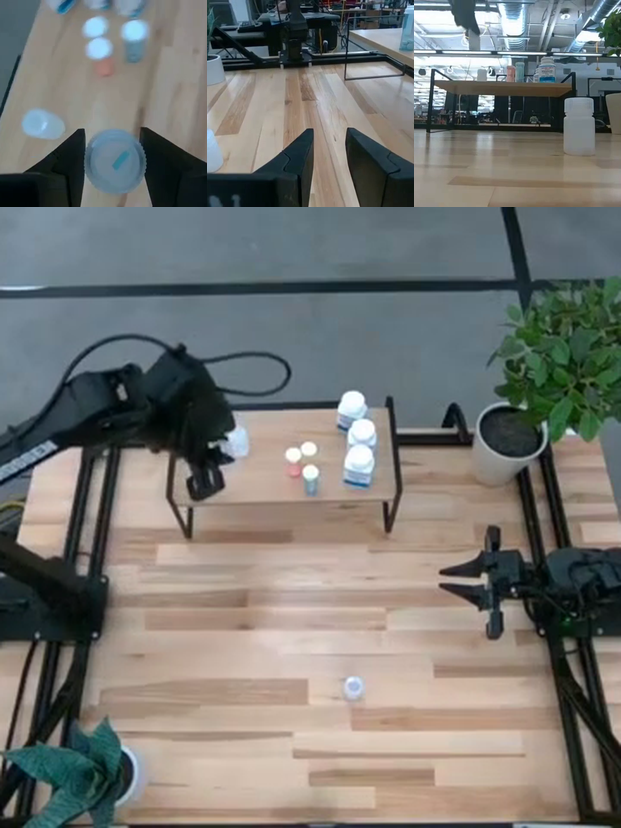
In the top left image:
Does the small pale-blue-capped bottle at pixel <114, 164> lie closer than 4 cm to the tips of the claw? yes
